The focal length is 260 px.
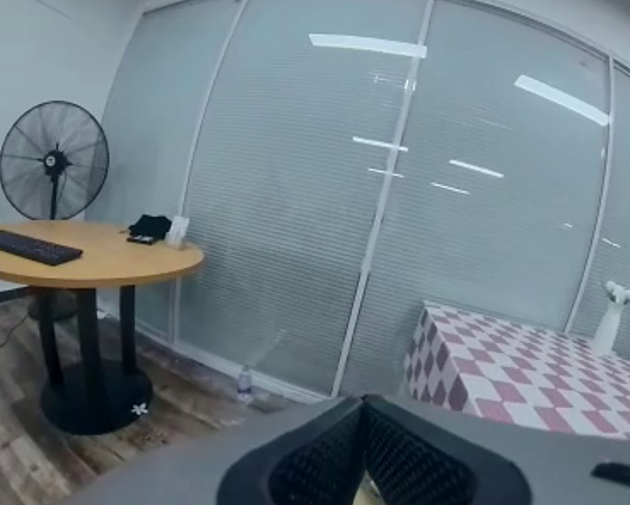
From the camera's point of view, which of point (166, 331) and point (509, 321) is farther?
point (166, 331)

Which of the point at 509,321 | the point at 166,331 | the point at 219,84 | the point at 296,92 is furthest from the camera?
the point at 166,331

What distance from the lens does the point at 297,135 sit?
123.6cm

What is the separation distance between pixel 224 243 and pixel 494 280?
4.515 feet

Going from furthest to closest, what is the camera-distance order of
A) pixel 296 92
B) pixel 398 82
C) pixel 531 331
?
1. pixel 296 92
2. pixel 398 82
3. pixel 531 331

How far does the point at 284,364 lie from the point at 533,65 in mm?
2064

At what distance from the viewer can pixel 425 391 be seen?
623 mm

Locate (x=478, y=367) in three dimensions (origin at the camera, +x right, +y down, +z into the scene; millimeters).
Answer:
(379, 274, 498)

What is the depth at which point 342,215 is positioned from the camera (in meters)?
1.197

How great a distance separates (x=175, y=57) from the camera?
57.23 inches

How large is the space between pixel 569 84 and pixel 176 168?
2.220 meters

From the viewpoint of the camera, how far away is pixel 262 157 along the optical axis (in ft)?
4.257

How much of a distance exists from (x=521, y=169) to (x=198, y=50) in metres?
1.981

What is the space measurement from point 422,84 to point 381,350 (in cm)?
131.8

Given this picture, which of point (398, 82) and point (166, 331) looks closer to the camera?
point (398, 82)

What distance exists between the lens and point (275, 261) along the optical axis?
1311 mm

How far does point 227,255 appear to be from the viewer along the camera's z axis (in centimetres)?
139.1

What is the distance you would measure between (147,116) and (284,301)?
5.011 ft

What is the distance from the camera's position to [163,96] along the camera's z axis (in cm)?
148.6

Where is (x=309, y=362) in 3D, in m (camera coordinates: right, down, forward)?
(-0.037, 0.578, 1.299)

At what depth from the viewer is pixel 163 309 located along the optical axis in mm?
1570

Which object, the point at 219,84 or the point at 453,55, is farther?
the point at 219,84

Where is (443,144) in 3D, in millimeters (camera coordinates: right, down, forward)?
(569, -506, 1042)
